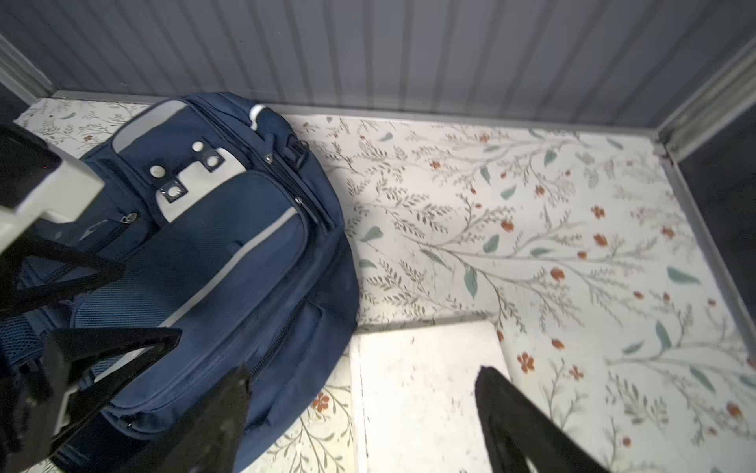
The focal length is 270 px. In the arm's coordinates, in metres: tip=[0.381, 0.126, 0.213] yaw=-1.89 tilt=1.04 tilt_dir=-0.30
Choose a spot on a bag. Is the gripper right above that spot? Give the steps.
Bag: pixel (216, 211)
Where the gripper would land: (371, 400)
Error right in the image ≈ -0.176 m
Error up in the image ≈ 0.181 m
Image right, in the arm's axes = (cos(yaw), sin(yaw)) = (cos(-1.89), sin(-1.89)) = (-0.314, -0.949)
Image up, in the arm's axes = (-sin(yaw), cos(yaw)) = (0.949, -0.314)
Move = error right * image right + error up * image up = -0.176 * (-0.314, -0.949) + 0.181 * (0.949, -0.314) = (0.227, 0.110) m
New position = tip + move = (0.381, 0.126) + (0.227, 0.110) = (0.608, 0.236) m
Length of the move = sqrt(0.227^2 + 0.110^2) = 0.252 m
Lined up (within 0.02 m)? 0.252 >= 0.02, so no
